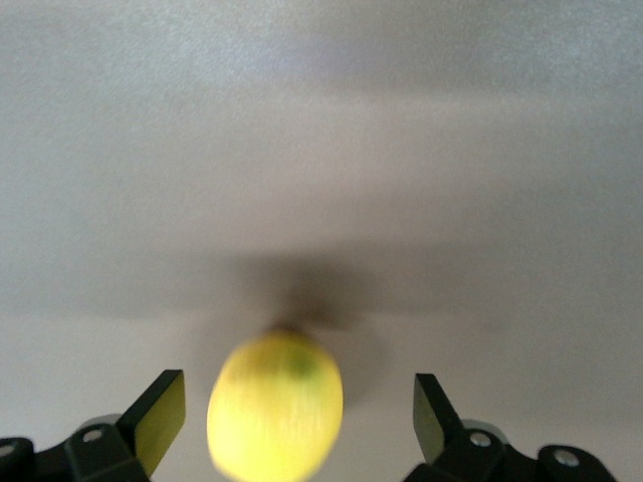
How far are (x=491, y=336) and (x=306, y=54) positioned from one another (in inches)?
6.24

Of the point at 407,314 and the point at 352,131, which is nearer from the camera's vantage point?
the point at 352,131

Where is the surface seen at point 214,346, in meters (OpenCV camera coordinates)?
(-0.061, 0.056, 0.216)

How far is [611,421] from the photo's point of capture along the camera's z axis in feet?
0.709

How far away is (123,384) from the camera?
0.236m

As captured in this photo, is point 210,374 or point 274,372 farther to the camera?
point 210,374

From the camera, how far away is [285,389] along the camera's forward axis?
0.519 feet

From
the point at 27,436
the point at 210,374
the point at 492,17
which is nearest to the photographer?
the point at 492,17

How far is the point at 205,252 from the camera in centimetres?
18.9

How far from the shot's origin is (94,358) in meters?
0.229

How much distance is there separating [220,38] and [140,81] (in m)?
0.038

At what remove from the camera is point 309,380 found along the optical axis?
0.161 metres

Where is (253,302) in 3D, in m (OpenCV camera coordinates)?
(-0.036, 0.029, 0.200)

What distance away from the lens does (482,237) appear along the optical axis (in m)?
0.174

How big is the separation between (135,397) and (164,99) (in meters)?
0.182

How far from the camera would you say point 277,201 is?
0.572ft

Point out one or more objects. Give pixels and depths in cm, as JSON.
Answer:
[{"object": "lemon", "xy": [276, 408], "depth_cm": 15.7}]
